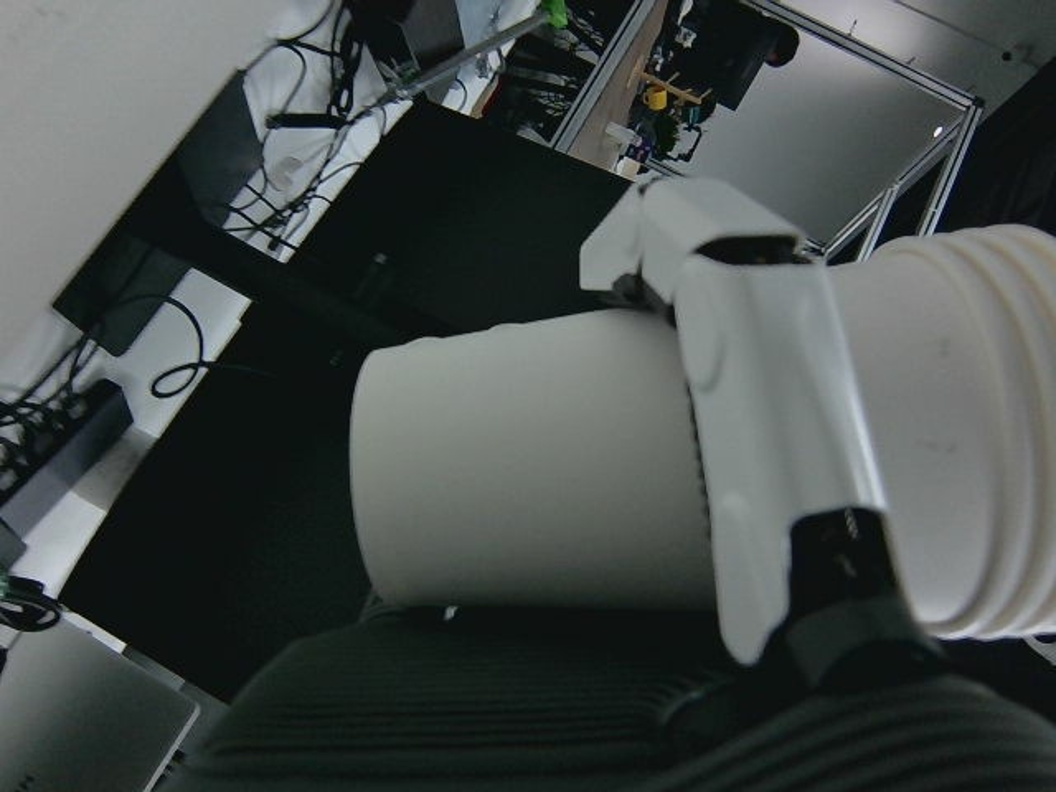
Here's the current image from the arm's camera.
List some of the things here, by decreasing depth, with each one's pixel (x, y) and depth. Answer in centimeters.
1. silver laptop: [78, 715], 67.8 cm
2. black power strip: [55, 456], 60.6 cm
3. black cable: [23, 603], 54.9 cm

